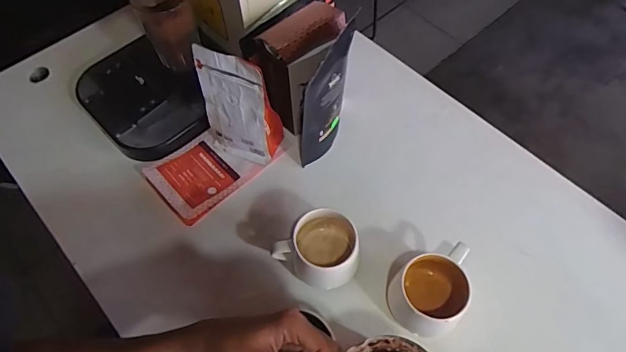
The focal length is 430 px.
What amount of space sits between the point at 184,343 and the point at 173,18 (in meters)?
0.388

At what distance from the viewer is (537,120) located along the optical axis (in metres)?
1.774

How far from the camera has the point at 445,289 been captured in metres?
0.540

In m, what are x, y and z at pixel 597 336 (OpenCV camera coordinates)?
(0.358, 0.201, 0.543)

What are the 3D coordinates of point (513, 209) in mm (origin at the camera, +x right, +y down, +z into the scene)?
(282, 47, 607)

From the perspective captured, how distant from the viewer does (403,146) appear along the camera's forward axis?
2.196 ft

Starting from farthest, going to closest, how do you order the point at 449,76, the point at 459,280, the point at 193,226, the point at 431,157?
the point at 449,76 > the point at 431,157 > the point at 193,226 > the point at 459,280

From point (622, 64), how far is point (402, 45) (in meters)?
0.904

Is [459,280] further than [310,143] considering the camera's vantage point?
No

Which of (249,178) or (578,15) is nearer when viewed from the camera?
(249,178)

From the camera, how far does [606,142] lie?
1723 mm

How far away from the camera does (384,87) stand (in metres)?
0.710

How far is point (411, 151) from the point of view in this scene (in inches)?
26.21

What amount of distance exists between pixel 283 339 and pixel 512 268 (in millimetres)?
358

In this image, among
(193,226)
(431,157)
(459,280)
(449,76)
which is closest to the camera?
(459,280)

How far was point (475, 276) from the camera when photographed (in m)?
0.586

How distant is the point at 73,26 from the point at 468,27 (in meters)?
1.685

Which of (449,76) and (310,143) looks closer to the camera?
(310,143)

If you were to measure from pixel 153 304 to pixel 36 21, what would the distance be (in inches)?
19.97

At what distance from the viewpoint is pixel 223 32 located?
0.651 m

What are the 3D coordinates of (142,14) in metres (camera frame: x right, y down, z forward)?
(-0.217, -0.205, 0.549)

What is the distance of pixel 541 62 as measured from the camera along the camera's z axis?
1.807 metres

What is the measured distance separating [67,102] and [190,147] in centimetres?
22.3
